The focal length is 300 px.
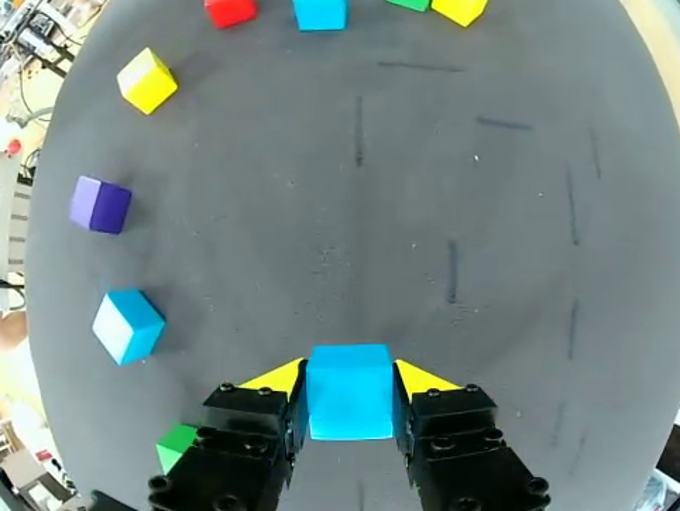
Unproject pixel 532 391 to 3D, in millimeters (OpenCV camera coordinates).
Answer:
(113, 82, 136)

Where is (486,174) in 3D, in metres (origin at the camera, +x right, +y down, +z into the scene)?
(0.079, -0.044, 0.144)

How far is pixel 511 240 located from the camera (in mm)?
141

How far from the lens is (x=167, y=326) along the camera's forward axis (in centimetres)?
15.4

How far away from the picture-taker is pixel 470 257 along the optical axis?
0.143 m

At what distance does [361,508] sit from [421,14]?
33.4cm

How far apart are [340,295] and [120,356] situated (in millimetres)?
129

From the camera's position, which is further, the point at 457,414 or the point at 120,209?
the point at 120,209

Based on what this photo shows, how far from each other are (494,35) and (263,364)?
0.260 m

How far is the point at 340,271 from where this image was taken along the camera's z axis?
14.7 cm

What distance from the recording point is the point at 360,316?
14.6cm

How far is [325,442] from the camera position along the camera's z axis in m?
0.144

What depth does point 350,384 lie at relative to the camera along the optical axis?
0.295ft

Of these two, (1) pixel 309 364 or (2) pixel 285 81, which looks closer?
(1) pixel 309 364

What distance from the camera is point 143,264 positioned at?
157 mm

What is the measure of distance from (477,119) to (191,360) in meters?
0.217

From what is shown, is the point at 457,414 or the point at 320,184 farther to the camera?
the point at 320,184
